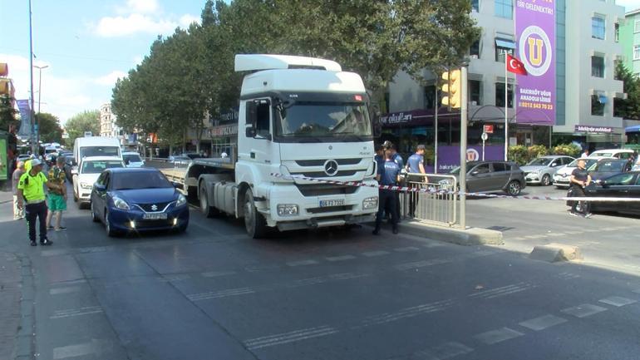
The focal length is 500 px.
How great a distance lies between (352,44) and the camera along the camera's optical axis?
21641 mm

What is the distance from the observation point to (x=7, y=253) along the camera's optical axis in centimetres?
941

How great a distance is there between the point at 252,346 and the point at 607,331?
11.6 ft

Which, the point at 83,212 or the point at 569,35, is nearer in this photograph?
the point at 83,212

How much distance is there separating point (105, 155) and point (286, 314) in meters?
20.6

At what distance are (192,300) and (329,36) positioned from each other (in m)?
17.1

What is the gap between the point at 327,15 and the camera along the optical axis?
21906 mm

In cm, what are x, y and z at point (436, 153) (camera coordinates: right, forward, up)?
(709, 3061, 162)

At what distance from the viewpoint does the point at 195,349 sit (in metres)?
4.68

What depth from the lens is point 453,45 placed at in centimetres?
2372

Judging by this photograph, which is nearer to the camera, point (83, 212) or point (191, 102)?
point (83, 212)

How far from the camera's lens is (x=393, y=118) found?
35.4 meters

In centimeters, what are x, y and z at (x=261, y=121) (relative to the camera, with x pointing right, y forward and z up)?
(-116, 994, 115)

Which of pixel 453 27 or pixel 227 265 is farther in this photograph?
pixel 453 27

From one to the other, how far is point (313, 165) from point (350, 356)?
17.8 feet

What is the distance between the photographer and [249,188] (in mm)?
10578

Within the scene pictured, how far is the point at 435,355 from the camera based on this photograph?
4492 millimetres

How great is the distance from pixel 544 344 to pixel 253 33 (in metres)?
23.9

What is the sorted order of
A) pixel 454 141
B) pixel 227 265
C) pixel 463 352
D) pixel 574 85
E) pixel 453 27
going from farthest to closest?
pixel 574 85 > pixel 454 141 > pixel 453 27 > pixel 227 265 > pixel 463 352

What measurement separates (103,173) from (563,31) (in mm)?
39354

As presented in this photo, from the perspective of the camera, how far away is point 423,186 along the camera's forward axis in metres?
11.6

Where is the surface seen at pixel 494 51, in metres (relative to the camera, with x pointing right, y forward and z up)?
(12.30, 35.44, 9.06)

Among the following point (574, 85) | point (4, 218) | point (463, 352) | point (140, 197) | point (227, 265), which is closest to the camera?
point (463, 352)
